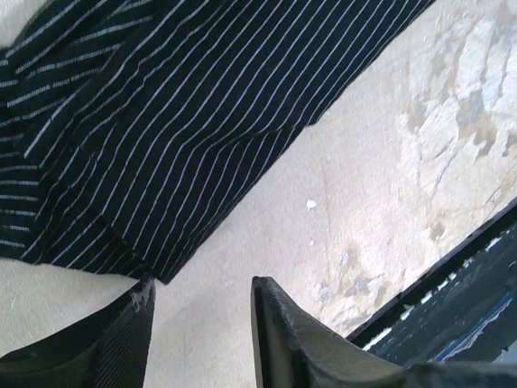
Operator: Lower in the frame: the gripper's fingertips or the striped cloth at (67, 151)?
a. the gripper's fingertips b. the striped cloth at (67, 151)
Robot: a. the gripper's fingertips
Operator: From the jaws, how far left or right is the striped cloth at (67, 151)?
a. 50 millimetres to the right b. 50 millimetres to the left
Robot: b. 50 millimetres to the left
